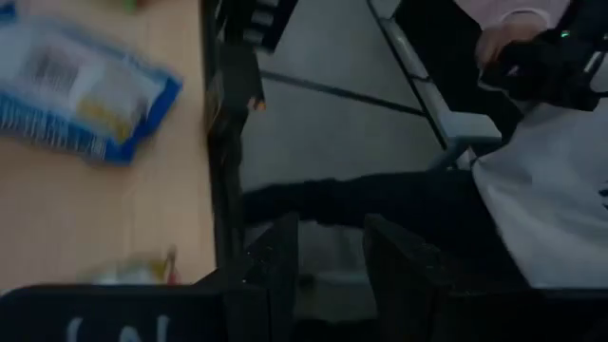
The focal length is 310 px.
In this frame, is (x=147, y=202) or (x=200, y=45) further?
(x=200, y=45)

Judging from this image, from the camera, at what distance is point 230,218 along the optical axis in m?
0.257

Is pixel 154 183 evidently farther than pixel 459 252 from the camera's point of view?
No

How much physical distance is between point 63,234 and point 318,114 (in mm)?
1501

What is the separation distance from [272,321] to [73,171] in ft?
0.761

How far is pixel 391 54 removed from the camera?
2.509 metres

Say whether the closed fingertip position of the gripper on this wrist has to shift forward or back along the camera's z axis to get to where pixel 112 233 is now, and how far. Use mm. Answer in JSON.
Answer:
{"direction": "forward", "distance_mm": 107}

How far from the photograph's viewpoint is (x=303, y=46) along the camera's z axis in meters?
1.955

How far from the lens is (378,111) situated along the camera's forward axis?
76.30 inches

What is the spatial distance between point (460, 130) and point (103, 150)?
0.693 meters

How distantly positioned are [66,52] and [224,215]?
0.164 m

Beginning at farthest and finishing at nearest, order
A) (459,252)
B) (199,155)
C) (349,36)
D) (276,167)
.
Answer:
(349,36) → (276,167) → (459,252) → (199,155)

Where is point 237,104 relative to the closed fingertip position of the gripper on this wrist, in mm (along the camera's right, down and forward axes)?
(-68, -77, 147)

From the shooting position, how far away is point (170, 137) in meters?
0.277

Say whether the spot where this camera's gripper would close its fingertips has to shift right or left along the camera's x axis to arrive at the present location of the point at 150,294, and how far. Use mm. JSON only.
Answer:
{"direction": "left", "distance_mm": 28}

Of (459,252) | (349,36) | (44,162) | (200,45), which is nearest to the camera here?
(44,162)

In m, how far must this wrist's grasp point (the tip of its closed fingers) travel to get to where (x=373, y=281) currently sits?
0.024

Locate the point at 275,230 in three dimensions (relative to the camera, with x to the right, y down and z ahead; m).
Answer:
(-0.009, 0.016, 0.087)

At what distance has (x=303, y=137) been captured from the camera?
4.923 feet

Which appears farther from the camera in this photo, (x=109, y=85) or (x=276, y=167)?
(x=276, y=167)

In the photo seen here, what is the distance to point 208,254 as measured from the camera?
0.237 m

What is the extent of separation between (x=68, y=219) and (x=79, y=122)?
0.067m

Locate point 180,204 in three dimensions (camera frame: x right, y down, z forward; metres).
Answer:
(-0.102, 0.025, 0.249)

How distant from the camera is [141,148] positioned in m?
0.259

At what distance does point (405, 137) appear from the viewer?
6.310ft

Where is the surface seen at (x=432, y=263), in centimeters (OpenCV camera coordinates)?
(2.8, 2.0, 6.8)

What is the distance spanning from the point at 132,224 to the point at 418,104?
2.301 metres
